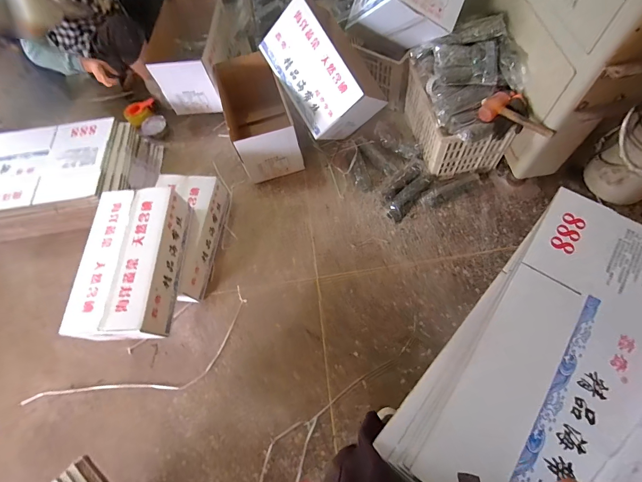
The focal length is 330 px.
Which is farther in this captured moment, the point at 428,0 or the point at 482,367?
the point at 428,0

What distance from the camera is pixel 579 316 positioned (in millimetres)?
719

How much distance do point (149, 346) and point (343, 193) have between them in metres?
1.111

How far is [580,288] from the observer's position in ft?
2.476

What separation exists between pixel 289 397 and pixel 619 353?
3.380ft

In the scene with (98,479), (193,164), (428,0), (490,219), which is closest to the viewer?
(98,479)

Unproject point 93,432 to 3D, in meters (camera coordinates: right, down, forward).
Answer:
(-0.886, 0.747, 1.353)

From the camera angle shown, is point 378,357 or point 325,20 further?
point 325,20

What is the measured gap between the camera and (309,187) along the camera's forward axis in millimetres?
1721

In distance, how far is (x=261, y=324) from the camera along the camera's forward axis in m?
1.420

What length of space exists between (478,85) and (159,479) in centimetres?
196.9

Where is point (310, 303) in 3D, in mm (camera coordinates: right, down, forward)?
(-43, 270, 1422)

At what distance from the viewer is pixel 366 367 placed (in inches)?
51.17

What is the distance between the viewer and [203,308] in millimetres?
1474

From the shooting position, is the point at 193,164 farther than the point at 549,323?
Yes

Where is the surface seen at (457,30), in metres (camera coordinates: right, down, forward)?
(0.587, -0.901, 1.348)

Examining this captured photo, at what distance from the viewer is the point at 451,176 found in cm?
164.1

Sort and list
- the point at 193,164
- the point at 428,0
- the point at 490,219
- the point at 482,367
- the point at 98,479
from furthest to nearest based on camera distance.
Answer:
the point at 193,164 > the point at 490,219 > the point at 428,0 > the point at 98,479 > the point at 482,367

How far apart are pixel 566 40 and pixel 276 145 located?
1.177 meters

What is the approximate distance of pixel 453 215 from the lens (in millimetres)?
1573

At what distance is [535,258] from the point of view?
78.7 cm

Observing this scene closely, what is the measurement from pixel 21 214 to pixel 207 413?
1.259 meters

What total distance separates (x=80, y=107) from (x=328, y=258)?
79.51 inches
